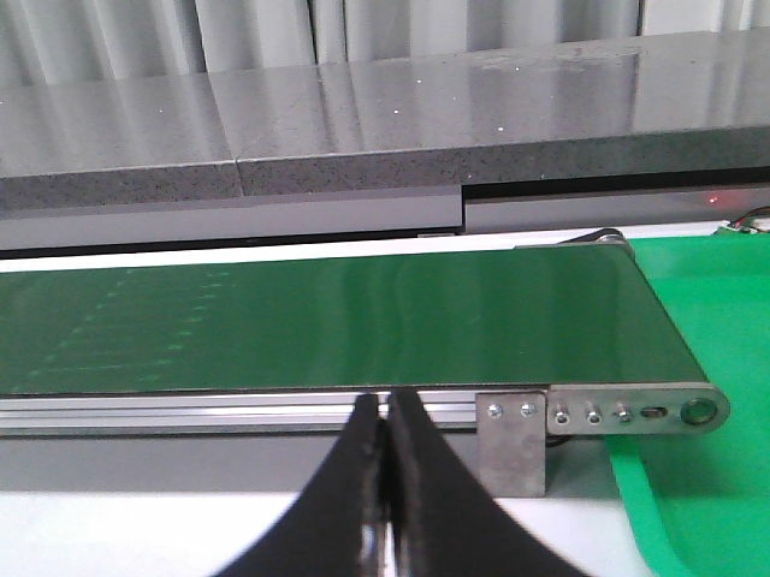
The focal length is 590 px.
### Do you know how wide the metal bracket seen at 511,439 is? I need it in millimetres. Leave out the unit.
33

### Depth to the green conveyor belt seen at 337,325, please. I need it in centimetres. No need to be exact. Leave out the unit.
35

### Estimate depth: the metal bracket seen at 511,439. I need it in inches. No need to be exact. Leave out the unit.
12

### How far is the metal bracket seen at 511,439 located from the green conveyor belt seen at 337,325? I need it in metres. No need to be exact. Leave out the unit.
0.12

